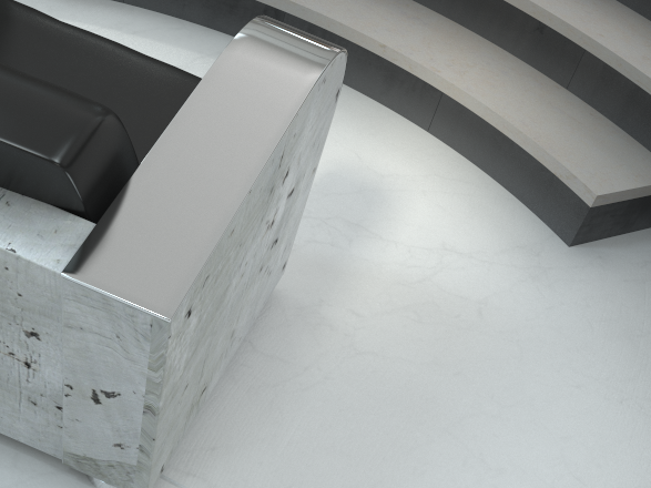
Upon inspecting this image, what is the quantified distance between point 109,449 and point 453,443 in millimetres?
701

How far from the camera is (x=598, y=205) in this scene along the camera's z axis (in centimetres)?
247

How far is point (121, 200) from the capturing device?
4.32 ft

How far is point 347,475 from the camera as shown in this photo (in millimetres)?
1788

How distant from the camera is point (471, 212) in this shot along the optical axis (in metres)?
2.54

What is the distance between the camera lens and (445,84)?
269cm

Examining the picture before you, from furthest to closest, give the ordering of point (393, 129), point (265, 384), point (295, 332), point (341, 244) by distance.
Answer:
point (393, 129) > point (341, 244) > point (295, 332) > point (265, 384)

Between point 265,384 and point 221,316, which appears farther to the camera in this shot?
point 265,384

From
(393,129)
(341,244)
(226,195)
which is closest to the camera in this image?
(226,195)

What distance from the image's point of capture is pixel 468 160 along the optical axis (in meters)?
2.73

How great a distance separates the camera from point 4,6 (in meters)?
1.85

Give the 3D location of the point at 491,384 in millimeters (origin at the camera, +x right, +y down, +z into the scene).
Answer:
(352, 297, 2066)

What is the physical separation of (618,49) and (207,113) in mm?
1664

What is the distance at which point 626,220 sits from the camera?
8.54 feet

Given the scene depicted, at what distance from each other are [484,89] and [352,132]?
387 mm

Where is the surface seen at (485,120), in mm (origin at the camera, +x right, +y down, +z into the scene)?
(433, -335, 2647)

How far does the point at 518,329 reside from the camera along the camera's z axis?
2225 millimetres

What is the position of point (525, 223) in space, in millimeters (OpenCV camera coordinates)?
(526, -54, 2563)

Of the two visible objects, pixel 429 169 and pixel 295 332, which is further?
pixel 429 169

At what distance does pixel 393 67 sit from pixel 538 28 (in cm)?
45

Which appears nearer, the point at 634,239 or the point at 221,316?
the point at 221,316

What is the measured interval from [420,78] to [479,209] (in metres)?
0.43

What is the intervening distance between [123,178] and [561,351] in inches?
47.6
